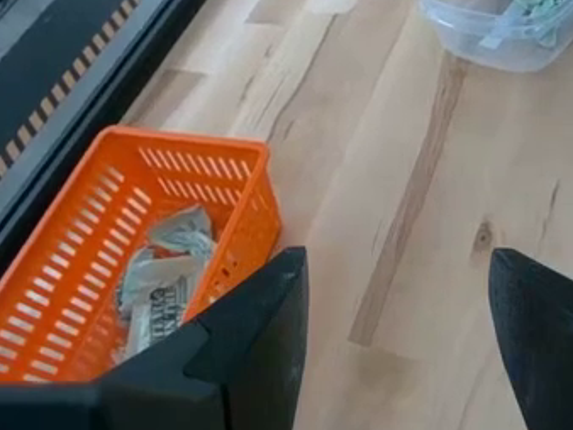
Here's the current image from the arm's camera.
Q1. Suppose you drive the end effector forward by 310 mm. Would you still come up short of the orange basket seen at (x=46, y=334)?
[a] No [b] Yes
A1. a

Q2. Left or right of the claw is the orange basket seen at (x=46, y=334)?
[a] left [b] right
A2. a

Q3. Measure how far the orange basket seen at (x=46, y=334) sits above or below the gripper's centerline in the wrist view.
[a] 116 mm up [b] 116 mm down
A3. b

